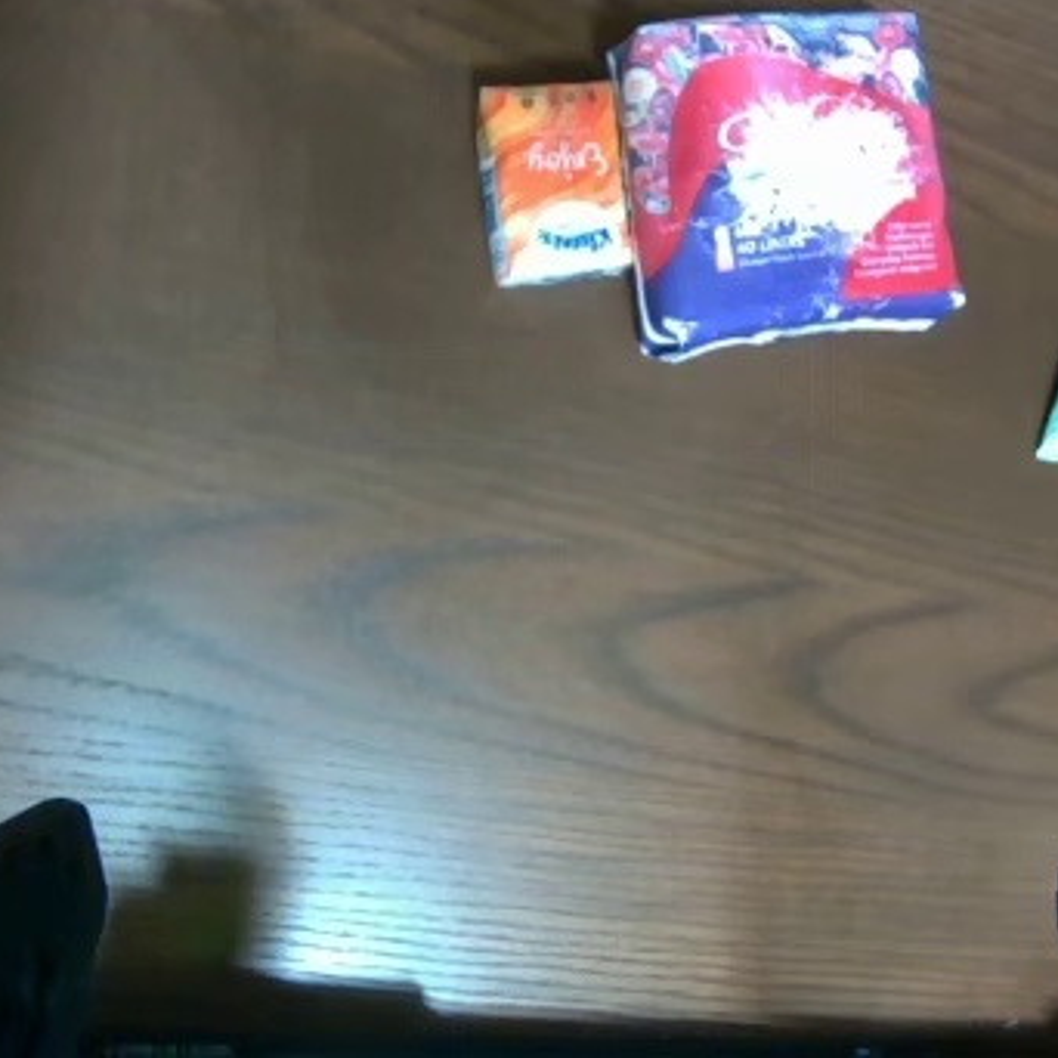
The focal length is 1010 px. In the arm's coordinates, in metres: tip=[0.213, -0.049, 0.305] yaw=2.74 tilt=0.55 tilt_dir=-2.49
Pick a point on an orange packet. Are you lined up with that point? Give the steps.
Orange packet: at (549, 128)
Going straight down, the gripper lands at: (343, 594)
Offset right in the image ≈ 0.072 m
Offset up in the image ≈ 0.183 m
Image right, in the arm's axes = (cos(yaw), sin(yaw)) = (cos(2.74), sin(2.74)) = (-0.920, 0.391)
Image up, in the arm's axes = (-sin(yaw), cos(yaw)) = (-0.391, -0.920)
Move = offset right * image right + offset up * image up = 0.072 * (-0.920, 0.391) + 0.183 * (-0.391, -0.920) = (-0.138, -0.140) m
Goal = tip + move = (0.213, -0.049) + (-0.138, -0.140) = (0.075, -0.189) m
Distance to move = sqrt((-0.138)^2 + (-0.140)^2) = 0.197 m
Lined up (within 0.02 m)? 0.197 >= 0.02, so no
